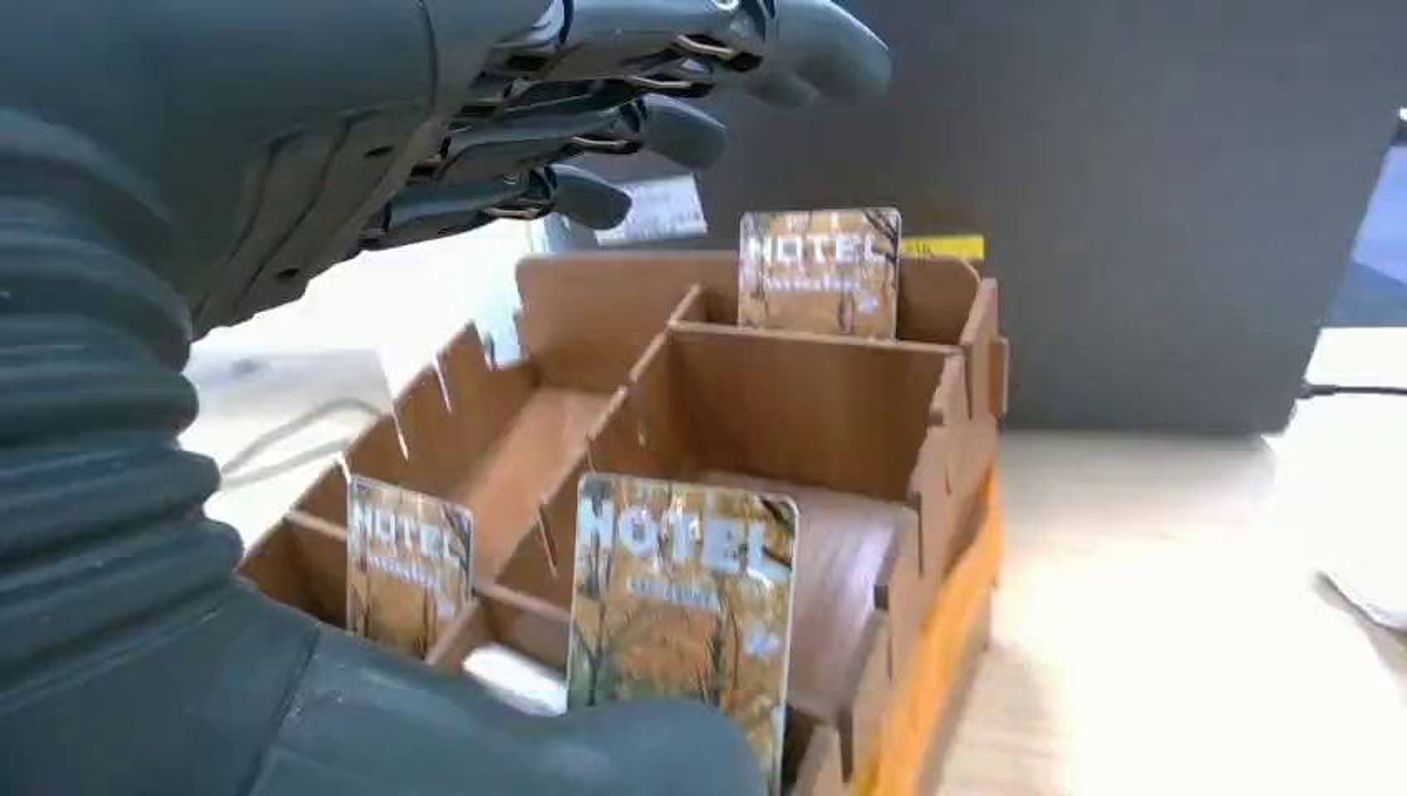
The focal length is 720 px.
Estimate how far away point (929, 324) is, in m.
0.205
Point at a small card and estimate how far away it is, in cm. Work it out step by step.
Location: (818, 269)
Opposite edges: (741, 270), (897, 274)
Size in pixels = √((897 − 741)² + (274 − 270)²) = 156 px
True size ≈ 4.7 cm
Distance = focal length × true size / size in pixels = 720 × 4.7 / 156 = 21.7 cm
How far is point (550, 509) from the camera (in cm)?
18.5
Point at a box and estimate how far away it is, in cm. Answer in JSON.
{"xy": [842, 422], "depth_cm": 20.4}
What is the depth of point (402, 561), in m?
0.181
